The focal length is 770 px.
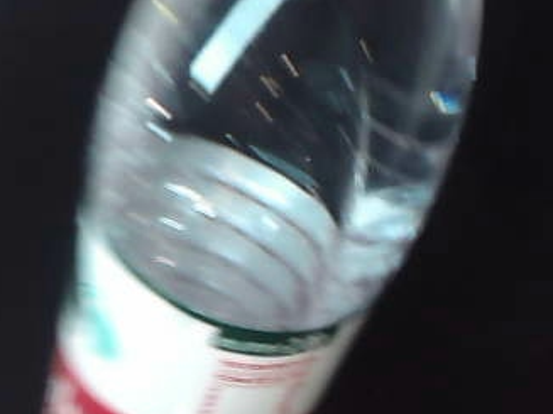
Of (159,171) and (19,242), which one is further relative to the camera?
(19,242)

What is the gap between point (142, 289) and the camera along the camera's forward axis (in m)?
0.14

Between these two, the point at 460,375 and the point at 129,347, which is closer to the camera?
the point at 129,347

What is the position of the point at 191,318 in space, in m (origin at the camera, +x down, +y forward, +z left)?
(0.020, 0.139, 0.015)

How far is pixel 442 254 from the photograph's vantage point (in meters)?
0.18

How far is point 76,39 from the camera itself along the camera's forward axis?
0.22 m

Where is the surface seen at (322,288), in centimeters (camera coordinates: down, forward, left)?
(1.5, 14.2, -0.8)

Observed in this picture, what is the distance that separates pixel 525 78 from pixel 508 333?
6.1cm

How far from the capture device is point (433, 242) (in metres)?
0.18

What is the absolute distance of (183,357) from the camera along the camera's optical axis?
14.3cm

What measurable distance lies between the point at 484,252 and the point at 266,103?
7.1 cm

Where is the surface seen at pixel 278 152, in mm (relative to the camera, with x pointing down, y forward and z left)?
(-9, 134, 0)

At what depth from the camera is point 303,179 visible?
0.14m

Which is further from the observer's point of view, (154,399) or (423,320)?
(423,320)

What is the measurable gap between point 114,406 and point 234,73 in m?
0.07

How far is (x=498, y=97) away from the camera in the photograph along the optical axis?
0.16 m

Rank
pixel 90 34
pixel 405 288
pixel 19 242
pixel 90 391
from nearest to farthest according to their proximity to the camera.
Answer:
pixel 90 391 → pixel 405 288 → pixel 90 34 → pixel 19 242

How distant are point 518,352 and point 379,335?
35mm

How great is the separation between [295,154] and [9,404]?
0.823ft

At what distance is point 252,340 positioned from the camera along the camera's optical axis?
14.1 cm

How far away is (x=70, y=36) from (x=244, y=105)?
0.343 ft

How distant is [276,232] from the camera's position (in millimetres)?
138

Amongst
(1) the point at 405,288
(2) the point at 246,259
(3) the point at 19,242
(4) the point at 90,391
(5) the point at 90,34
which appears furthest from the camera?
(3) the point at 19,242
